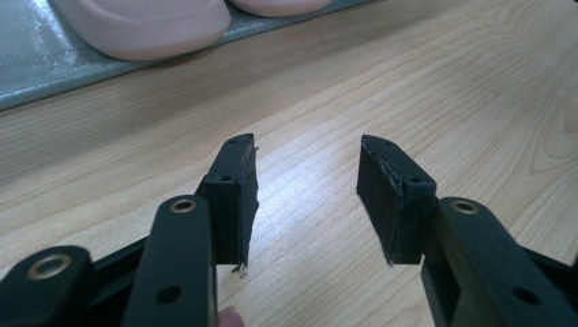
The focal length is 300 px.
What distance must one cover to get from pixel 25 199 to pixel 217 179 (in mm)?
110

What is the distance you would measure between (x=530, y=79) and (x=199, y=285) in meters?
0.337

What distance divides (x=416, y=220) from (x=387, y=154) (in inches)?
0.89

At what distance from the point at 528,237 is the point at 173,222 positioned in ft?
0.655

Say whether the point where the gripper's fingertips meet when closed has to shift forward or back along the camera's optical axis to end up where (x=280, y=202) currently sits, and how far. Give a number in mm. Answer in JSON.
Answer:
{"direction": "forward", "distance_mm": 42}

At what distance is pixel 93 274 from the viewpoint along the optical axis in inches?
2.43

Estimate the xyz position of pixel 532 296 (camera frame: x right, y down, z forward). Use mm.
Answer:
(41, 23, 50)

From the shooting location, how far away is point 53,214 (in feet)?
0.424

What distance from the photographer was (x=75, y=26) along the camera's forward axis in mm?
165

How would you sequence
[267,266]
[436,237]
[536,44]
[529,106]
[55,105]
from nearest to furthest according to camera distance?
1. [436,237]
2. [267,266]
3. [55,105]
4. [529,106]
5. [536,44]

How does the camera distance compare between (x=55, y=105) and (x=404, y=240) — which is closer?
(x=404, y=240)

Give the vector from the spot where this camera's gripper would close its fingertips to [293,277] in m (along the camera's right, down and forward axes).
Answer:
(-0.008, 0.050, 0.024)

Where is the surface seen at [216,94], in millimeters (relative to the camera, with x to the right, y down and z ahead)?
(-46, -43, 184)

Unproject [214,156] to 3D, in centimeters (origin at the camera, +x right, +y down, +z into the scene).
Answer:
(-4.0, -0.4, 16.1)

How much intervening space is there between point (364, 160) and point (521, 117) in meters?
0.210

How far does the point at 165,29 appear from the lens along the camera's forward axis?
0.520ft

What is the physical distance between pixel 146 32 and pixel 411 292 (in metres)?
0.188

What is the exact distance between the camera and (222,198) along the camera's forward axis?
0.080 metres

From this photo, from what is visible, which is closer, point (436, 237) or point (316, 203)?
point (436, 237)

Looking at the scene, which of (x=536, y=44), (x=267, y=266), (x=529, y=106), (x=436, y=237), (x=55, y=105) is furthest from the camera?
(x=536, y=44)

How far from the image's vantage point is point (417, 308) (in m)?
0.139

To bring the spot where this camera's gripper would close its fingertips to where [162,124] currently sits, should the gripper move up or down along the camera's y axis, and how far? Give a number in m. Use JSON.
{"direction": "up", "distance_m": 0.024}

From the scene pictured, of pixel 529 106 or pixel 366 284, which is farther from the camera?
pixel 529 106

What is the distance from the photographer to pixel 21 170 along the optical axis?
136 millimetres

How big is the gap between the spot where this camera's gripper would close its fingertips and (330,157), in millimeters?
67

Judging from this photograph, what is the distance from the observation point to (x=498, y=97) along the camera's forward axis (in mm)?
244

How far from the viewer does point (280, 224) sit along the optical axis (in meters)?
0.148
